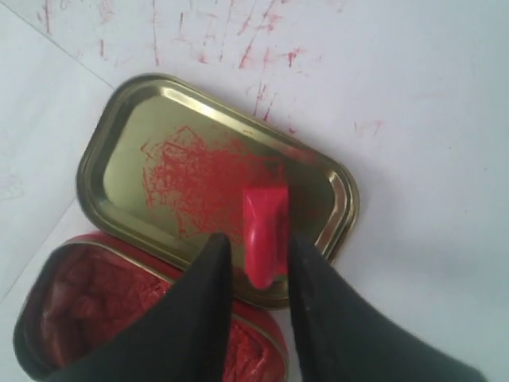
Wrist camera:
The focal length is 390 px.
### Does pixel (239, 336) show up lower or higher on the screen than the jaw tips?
lower

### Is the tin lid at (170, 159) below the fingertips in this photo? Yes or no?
no

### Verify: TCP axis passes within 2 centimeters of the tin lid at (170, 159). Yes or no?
no

